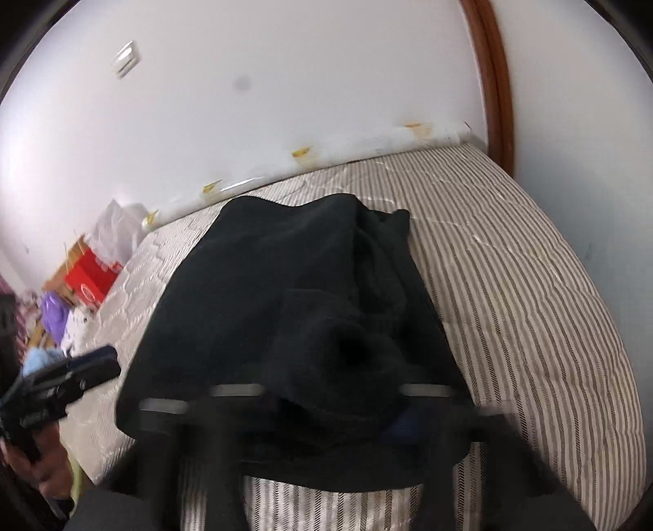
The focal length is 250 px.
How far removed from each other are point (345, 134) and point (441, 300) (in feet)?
1.416

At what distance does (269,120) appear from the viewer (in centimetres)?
46.0

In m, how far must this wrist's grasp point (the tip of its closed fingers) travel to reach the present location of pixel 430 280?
0.125

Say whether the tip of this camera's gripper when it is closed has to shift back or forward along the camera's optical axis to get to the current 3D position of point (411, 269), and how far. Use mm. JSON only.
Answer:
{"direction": "forward", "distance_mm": 74}

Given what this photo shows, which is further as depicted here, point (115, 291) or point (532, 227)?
point (115, 291)

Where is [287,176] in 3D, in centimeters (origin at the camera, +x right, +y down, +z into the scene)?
(-9.1, -20.8, 49.0)

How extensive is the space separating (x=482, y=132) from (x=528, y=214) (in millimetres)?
329

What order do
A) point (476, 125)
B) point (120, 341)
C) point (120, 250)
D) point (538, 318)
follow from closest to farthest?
point (538, 318)
point (120, 341)
point (476, 125)
point (120, 250)

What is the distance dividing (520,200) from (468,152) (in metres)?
0.181

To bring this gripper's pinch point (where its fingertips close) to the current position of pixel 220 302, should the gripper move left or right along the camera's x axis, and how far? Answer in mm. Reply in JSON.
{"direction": "left", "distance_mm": 110}

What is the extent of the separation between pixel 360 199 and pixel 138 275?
1.531ft

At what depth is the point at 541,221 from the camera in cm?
21.5

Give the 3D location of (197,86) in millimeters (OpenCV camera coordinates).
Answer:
(-307, -435, 389)

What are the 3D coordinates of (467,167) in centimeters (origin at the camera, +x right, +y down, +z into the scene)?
(22.0, -17.8, 33.8)

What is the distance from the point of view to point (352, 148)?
44.6cm

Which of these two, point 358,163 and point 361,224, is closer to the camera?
point 361,224

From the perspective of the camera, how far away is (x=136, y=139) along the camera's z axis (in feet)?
1.515

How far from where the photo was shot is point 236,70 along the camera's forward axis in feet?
1.223

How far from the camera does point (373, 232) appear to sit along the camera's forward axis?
0.232m

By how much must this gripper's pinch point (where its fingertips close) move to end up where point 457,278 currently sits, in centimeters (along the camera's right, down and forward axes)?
(11.1, -3.5, 7.5)

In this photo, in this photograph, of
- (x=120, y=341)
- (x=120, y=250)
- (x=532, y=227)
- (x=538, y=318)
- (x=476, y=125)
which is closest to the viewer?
(x=538, y=318)

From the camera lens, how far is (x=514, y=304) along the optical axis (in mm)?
167

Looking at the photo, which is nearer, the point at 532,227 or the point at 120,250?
the point at 532,227

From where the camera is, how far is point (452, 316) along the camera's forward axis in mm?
181

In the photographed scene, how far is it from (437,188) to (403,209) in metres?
0.084

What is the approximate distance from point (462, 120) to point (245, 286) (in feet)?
1.764

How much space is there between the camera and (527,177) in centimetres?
37.5
